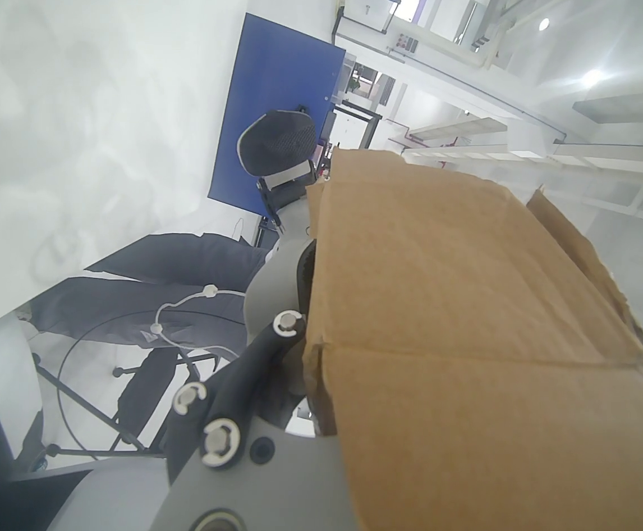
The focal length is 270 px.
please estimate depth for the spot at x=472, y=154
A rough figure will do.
610 cm

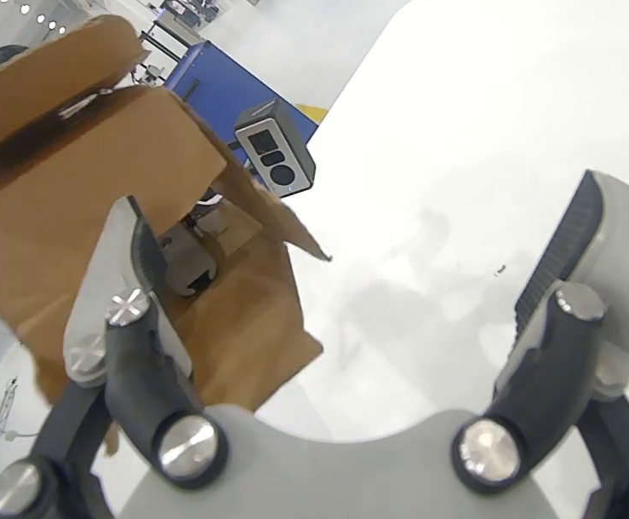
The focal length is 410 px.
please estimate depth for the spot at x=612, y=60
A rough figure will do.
33 cm

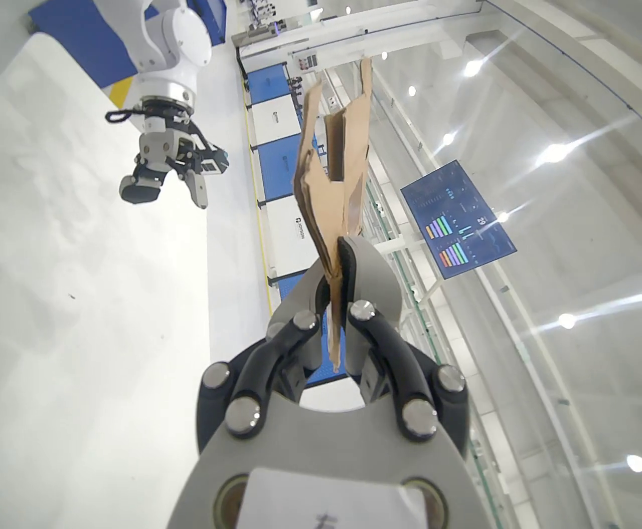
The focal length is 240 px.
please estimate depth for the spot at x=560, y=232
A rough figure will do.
310 cm

